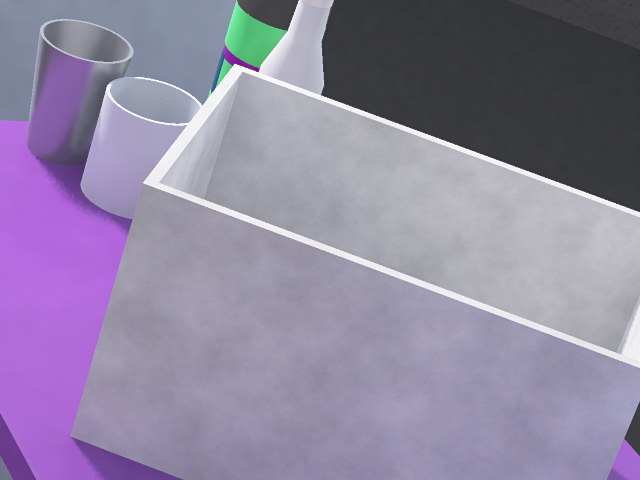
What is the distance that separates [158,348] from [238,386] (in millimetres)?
65

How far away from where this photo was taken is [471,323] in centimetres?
158.6

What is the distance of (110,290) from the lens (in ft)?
6.248

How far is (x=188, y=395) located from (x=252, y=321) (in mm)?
82

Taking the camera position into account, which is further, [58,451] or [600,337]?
[600,337]

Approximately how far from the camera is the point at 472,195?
71.71 inches

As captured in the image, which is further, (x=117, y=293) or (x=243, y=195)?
(x=243, y=195)

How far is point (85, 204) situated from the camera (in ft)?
6.647

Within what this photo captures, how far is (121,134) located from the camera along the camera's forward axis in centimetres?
199.5

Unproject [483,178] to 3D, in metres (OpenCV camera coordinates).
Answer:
(0.131, -0.049, 1.814)

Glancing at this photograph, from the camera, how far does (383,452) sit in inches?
64.68

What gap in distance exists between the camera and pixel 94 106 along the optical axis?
2051mm

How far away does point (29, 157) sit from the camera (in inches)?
81.67

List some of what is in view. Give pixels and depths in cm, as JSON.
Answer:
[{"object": "cup", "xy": [72, 87], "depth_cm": 203.3}]

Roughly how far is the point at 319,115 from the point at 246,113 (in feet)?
0.199

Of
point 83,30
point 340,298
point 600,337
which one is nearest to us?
point 340,298

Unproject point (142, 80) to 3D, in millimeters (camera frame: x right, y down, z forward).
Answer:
(-161, -145, 2056)

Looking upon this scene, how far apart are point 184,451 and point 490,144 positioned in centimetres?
284.2
